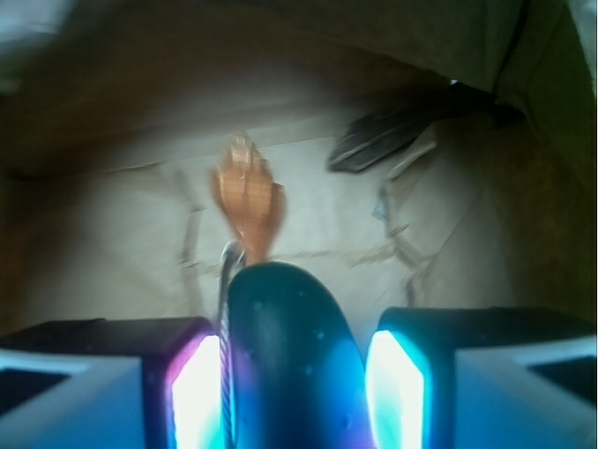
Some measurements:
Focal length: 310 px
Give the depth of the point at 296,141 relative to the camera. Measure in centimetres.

Roughly 16.5cm.

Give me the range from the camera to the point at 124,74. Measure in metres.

0.132m from the camera.

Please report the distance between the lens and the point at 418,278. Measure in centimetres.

About 15.0cm from the camera.

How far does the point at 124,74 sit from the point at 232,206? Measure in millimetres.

My estimate is 77mm.

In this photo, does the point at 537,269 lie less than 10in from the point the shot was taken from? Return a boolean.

True

